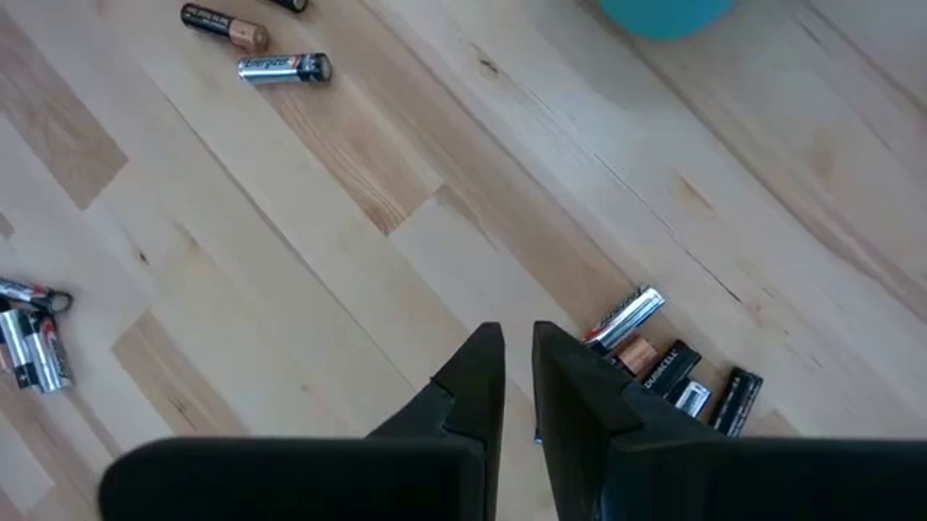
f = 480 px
> Estimate the left/right move needed to align the gripper with the black-and-copper cylindrical battery at pixel (15, 319). [cm] No need to be exact. Use signs: + is left.
+28
> Give the depth of the black-and-copper cylindrical battery at pixel (15, 319) relative to the camera. [cm] No need to be exact.
28
